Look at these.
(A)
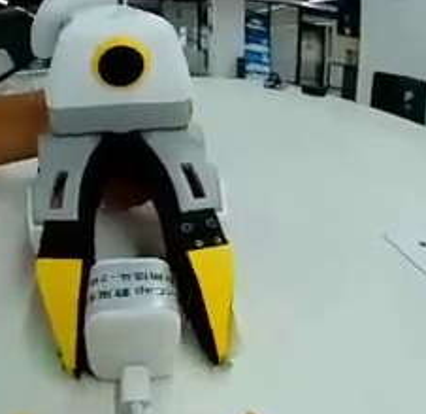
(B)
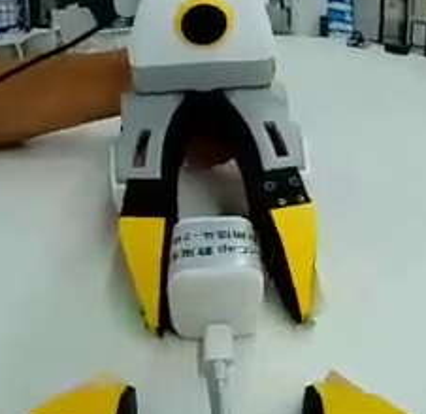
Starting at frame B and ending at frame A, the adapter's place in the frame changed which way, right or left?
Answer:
left
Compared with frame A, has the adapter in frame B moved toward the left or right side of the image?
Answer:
right
